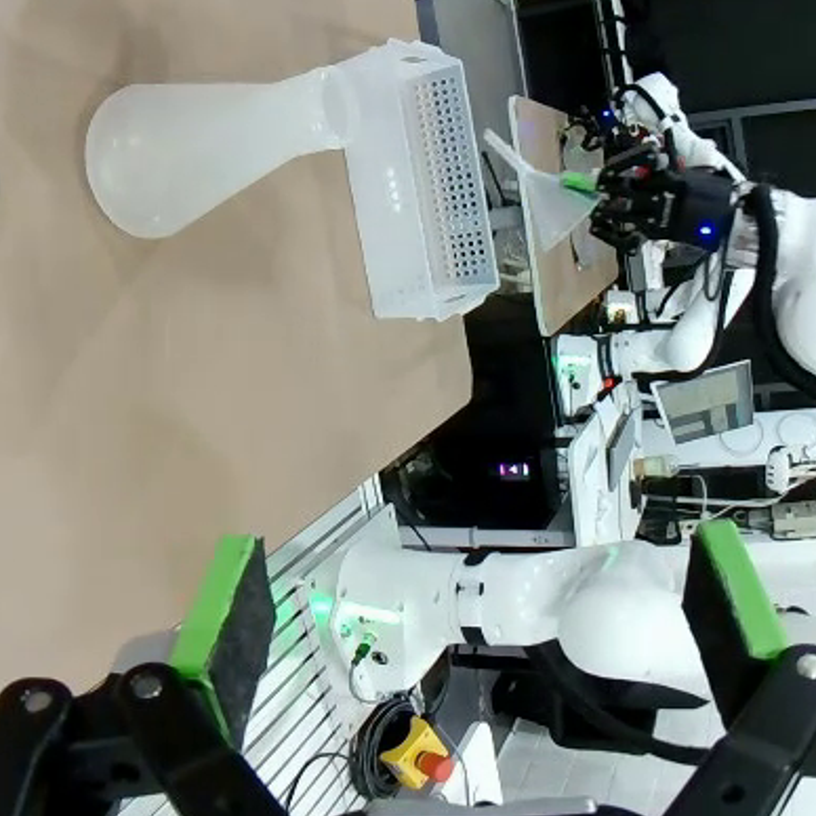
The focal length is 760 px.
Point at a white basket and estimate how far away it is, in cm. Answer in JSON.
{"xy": [415, 175], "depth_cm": 90.1}
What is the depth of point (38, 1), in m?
0.38
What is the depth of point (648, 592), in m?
0.72
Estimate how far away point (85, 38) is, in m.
0.42
